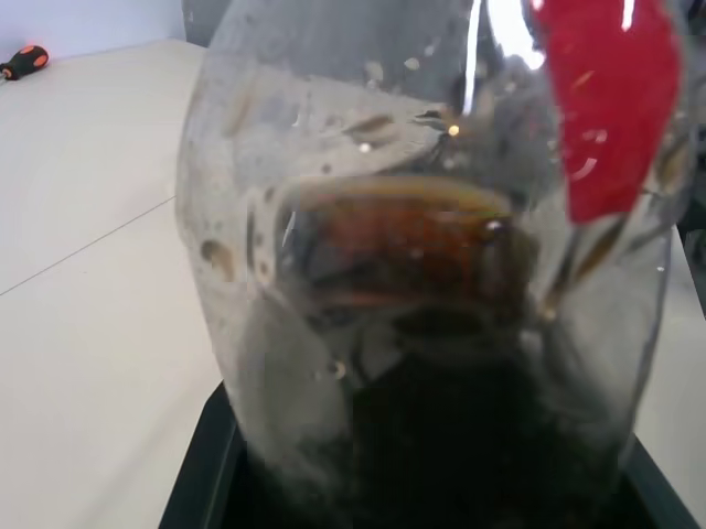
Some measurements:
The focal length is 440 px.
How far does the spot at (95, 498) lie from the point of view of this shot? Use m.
0.170 m
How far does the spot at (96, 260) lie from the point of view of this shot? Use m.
0.283 m
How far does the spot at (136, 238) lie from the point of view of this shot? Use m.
0.303 m
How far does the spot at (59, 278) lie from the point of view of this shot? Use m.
0.267 m
